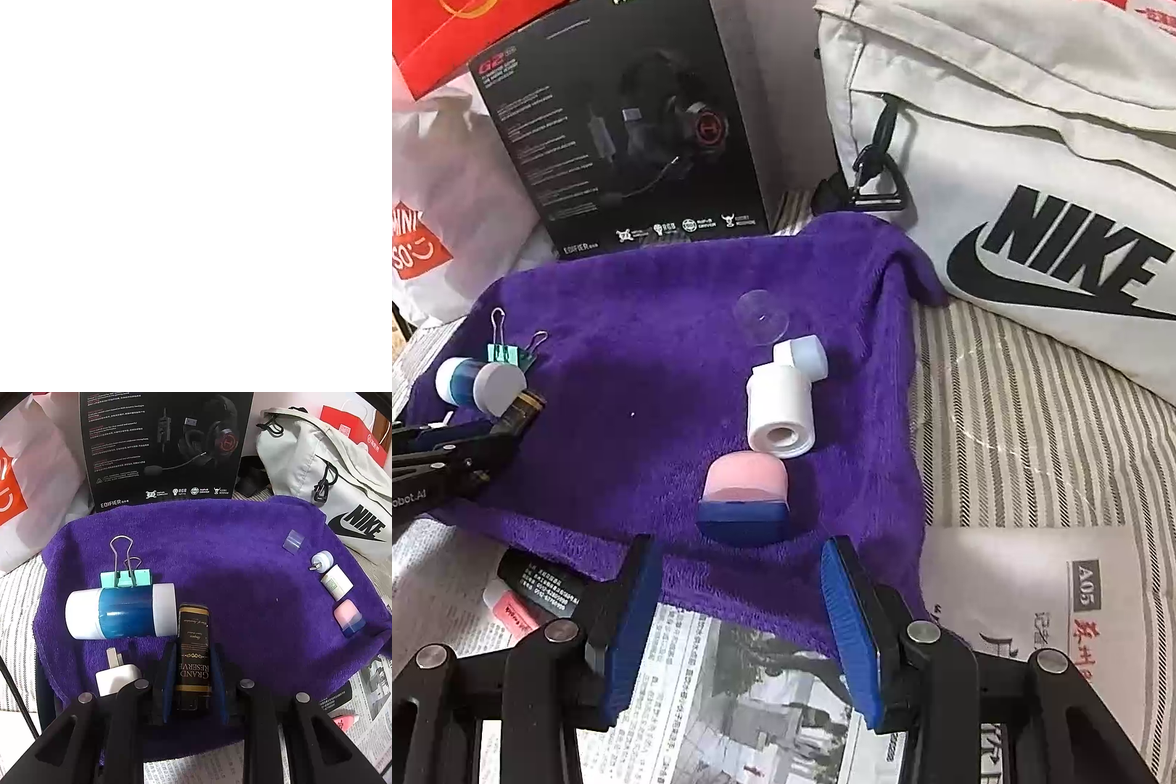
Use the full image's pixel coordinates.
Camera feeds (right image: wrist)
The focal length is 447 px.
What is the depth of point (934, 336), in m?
0.23
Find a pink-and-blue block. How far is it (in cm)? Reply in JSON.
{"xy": [745, 494], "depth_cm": 17.2}
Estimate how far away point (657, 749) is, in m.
0.14
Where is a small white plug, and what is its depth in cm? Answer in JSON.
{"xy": [802, 358], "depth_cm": 20.5}
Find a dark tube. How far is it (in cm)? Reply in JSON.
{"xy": [538, 582], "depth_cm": 18.2}
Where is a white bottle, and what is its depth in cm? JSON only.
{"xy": [781, 411], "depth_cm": 18.2}
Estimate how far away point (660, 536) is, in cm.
19.1
